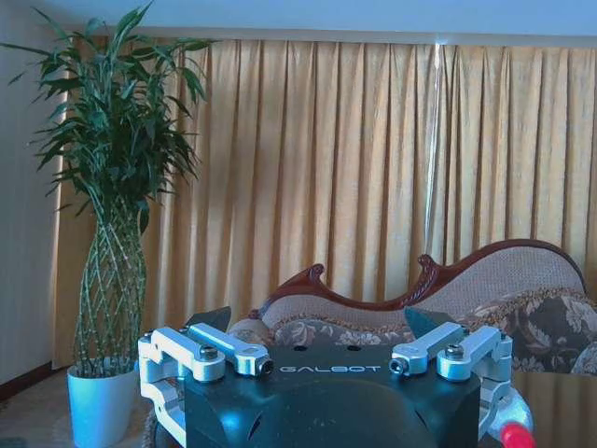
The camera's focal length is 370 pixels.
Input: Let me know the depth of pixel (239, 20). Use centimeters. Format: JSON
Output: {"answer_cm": 217.2}
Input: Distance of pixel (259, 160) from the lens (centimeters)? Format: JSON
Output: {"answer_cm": 249.6}
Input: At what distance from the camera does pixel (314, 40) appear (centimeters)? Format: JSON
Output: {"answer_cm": 246.6}
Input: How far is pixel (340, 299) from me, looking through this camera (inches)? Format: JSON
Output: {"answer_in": 75.3}
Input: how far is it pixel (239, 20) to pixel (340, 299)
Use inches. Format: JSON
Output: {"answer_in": 68.0}
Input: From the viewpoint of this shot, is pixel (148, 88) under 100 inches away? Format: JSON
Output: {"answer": true}
